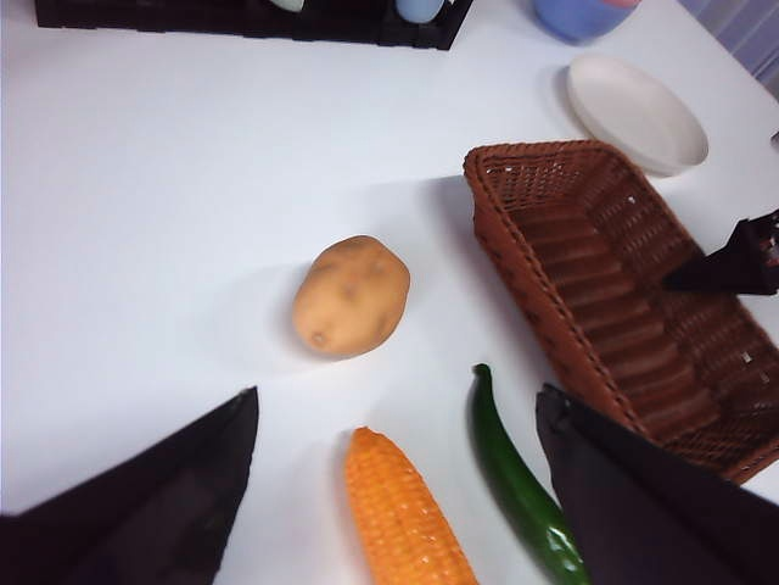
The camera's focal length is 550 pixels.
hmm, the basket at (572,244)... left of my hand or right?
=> right
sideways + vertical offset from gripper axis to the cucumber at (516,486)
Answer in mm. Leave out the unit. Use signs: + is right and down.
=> (+70, +152)
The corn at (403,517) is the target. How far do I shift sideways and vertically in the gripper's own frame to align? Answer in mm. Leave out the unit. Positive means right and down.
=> (+2, +124)
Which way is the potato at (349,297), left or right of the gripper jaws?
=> left
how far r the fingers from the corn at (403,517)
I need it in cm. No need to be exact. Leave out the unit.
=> 16
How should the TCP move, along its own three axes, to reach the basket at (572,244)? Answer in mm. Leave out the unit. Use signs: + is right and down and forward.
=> (+155, +60, +363)
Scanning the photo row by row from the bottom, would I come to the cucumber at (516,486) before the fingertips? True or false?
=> true
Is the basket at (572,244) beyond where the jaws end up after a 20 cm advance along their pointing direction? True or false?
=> true
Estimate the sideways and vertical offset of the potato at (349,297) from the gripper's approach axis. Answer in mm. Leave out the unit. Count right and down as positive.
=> (-28, +43)
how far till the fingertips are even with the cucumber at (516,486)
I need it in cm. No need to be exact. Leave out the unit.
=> 15
